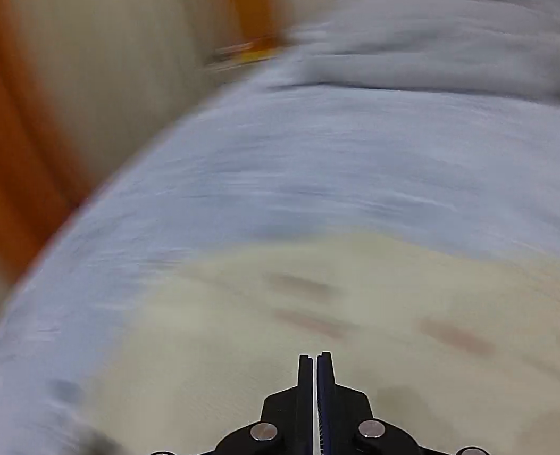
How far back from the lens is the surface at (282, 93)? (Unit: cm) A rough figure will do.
72 cm

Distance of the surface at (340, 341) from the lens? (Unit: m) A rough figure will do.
0.21 m

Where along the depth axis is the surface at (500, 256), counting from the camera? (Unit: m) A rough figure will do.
0.23 m

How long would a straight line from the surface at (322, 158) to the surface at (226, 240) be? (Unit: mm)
174 mm

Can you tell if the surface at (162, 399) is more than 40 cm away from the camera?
no

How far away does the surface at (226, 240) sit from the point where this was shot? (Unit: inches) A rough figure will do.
13 in

